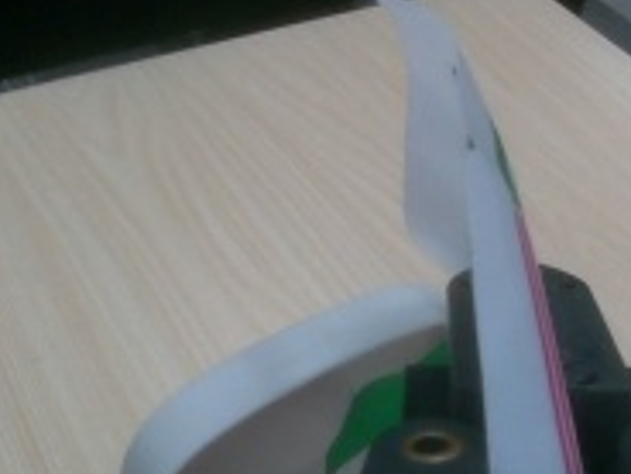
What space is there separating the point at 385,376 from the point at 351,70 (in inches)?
15.75

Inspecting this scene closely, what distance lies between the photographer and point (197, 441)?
11.8 cm

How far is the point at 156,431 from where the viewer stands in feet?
0.396

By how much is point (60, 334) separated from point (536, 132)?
0.295 metres

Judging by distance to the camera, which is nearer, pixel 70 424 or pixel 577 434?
pixel 577 434

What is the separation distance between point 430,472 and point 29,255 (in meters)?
0.347

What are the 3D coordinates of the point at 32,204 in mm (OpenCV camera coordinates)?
(-140, -16, 406)

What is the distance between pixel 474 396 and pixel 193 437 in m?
0.053

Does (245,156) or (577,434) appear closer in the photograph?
(577,434)

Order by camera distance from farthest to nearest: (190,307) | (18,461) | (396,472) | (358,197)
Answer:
(358,197) → (190,307) → (18,461) → (396,472)

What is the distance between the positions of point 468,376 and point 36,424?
276mm

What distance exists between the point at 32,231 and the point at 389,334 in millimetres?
309

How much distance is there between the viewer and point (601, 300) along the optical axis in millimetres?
366

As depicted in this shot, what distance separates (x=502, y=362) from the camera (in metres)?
0.081

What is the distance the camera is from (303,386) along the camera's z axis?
0.122 meters

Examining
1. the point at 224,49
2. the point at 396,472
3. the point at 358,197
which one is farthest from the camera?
the point at 224,49

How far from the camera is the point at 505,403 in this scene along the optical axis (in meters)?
0.077

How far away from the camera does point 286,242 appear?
391 mm

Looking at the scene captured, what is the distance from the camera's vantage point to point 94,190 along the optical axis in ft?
1.359

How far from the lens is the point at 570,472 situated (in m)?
0.070

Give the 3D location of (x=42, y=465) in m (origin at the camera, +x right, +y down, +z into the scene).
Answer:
(-0.104, 0.090, 0.307)

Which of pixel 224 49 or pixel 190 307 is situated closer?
pixel 190 307

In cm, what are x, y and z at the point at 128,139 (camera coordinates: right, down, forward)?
(-10.1, -5.4, 44.2)
